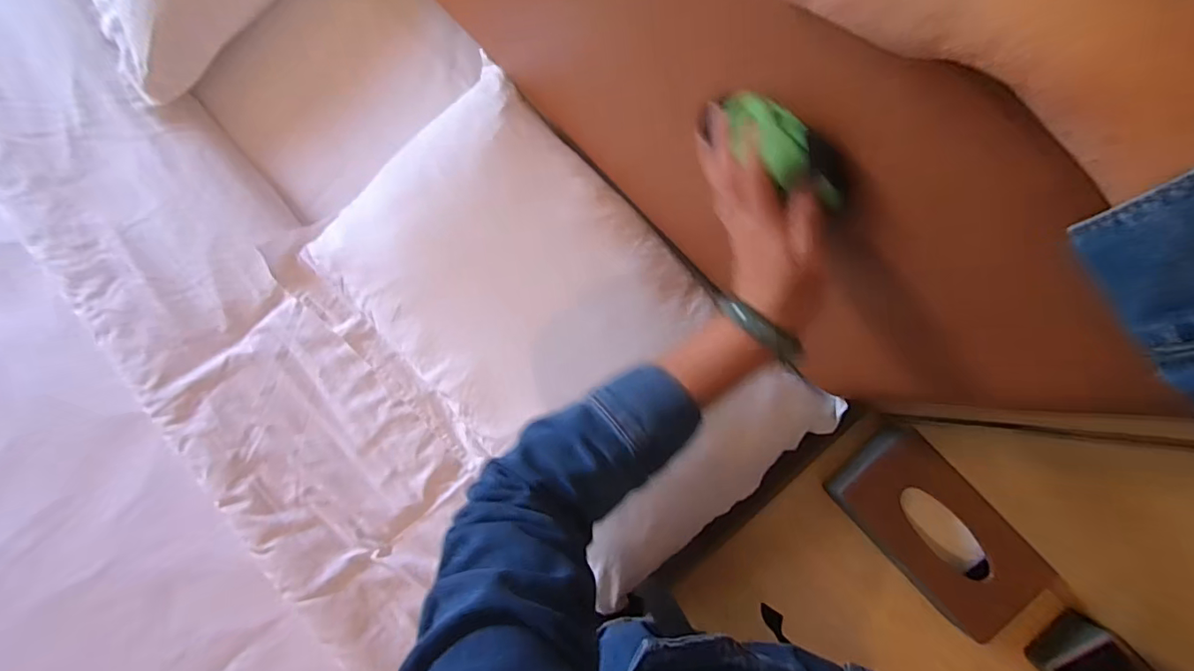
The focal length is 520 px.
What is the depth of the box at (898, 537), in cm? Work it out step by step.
Endpoints: (859, 451), (1018, 614)
Physical span: about 29.1 cm
Apparent span = sqrt((1018 - 859)^2 + (614 - 451)^2) = 228 px
Depth = focal length * physical span / apparent span = 520 * 29.1 / 228 = 66.4 cm
